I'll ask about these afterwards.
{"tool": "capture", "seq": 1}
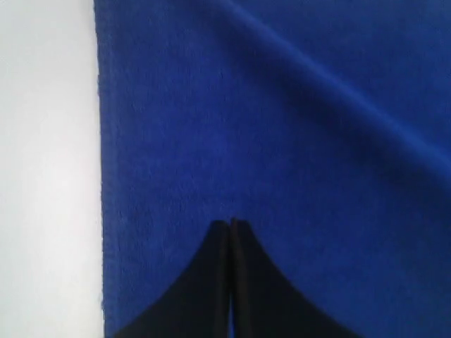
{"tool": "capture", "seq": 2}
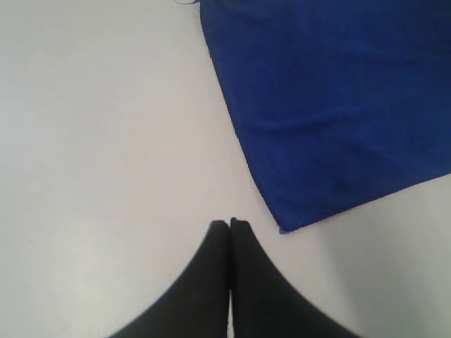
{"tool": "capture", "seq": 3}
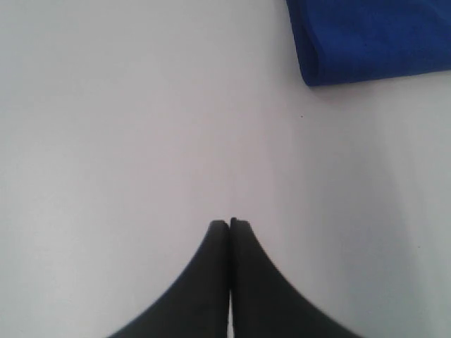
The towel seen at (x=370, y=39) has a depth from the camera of 0.300 meters.
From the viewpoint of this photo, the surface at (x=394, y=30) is 0.305 meters away.
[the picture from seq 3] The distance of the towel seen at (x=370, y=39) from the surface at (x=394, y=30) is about 0.025 meters.
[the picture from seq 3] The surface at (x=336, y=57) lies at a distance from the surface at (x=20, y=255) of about 0.286 meters.
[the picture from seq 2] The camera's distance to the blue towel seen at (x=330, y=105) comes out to 0.382 meters.
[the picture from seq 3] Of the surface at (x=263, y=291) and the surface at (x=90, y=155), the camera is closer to the surface at (x=263, y=291).
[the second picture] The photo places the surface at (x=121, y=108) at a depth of 0.384 meters.
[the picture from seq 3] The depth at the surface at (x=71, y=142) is 0.272 meters.
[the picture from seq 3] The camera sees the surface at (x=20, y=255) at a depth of 0.253 meters.
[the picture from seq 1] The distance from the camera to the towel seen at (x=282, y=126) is 0.179 meters.
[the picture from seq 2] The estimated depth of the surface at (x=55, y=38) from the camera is 0.416 meters.
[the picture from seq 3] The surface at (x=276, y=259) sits 0.277 meters from the camera.
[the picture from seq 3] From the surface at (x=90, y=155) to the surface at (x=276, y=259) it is 0.168 meters.
